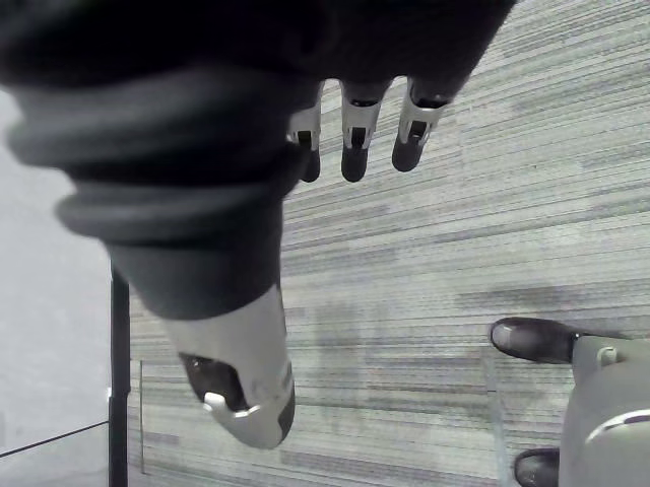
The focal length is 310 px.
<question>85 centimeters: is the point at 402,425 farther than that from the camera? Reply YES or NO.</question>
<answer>NO</answer>
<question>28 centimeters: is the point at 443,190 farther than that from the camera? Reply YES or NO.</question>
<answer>YES</answer>
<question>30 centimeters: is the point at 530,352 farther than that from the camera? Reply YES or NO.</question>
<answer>YES</answer>
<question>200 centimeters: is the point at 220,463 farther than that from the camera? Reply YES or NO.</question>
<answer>NO</answer>
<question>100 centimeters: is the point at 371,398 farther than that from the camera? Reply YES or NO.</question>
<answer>NO</answer>
